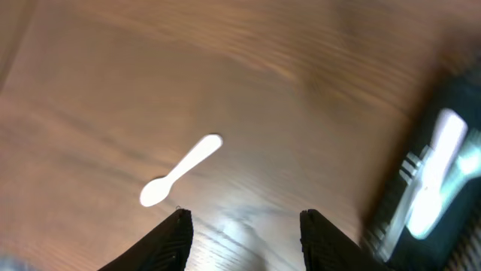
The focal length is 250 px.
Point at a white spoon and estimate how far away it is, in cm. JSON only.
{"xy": [155, 190], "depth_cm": 39.1}
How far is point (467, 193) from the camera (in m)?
0.320
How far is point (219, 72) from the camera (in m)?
0.386
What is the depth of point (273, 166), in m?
0.365
